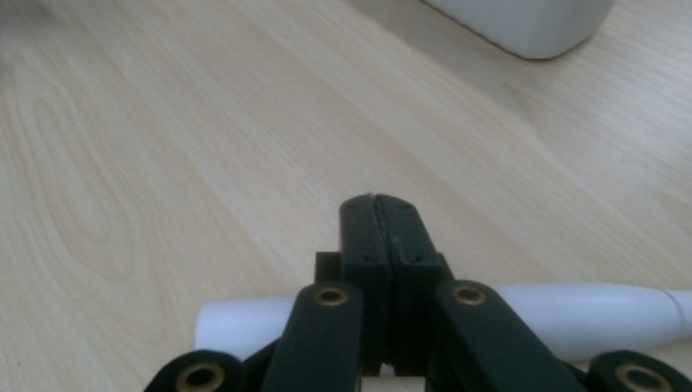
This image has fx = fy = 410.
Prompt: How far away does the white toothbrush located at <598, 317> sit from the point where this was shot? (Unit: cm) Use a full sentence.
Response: The camera sees the white toothbrush located at <598, 317> at a depth of 12.3 centimetres.

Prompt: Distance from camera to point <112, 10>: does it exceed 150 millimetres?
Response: yes

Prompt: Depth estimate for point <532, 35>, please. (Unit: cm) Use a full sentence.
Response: In camera coordinates, point <532, 35> has a depth of 21.0 centimetres.

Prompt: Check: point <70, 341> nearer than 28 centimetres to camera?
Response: yes

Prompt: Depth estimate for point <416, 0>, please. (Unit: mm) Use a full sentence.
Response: From where the picture was taken, point <416, 0> is about 257 millimetres away.

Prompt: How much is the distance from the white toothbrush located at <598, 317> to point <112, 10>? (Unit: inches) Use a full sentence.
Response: The distance from the white toothbrush located at <598, 317> to point <112, 10> is 11.8 inches.

